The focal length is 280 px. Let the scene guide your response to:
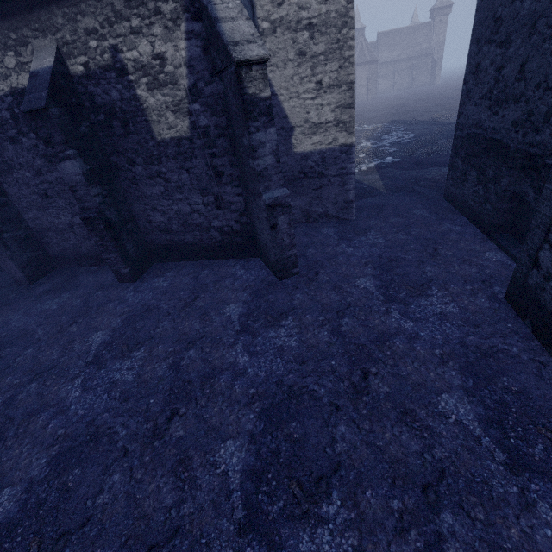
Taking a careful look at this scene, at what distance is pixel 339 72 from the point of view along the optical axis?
25.4 ft

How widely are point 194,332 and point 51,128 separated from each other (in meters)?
5.83

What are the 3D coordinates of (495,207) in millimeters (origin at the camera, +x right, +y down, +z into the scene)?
(5695, -1779, 7160)

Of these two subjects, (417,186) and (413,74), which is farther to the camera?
(413,74)

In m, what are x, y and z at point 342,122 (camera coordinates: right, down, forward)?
(2.04, -4.67, 8.41)

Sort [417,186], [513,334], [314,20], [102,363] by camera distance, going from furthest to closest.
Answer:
[417,186], [314,20], [102,363], [513,334]

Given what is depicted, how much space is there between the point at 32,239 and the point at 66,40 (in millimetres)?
6619

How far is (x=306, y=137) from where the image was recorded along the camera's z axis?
8805 mm

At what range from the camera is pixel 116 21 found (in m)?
5.99

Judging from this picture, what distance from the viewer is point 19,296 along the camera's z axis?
919 cm

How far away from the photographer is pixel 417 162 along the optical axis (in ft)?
48.7

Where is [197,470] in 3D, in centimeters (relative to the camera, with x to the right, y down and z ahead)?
(-110, 273, 387)

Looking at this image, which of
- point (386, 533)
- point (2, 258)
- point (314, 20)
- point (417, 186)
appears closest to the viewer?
point (386, 533)

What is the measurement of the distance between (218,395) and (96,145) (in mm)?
7268

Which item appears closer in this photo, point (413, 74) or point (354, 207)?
point (354, 207)

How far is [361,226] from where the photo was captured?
373 inches

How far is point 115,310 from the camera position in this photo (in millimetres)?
7551

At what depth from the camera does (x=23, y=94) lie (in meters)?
7.18

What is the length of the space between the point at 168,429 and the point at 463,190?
10.3 metres

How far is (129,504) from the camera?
12.0ft

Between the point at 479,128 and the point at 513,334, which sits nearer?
the point at 513,334

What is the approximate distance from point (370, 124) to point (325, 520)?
3406 centimetres

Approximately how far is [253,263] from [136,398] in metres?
4.72
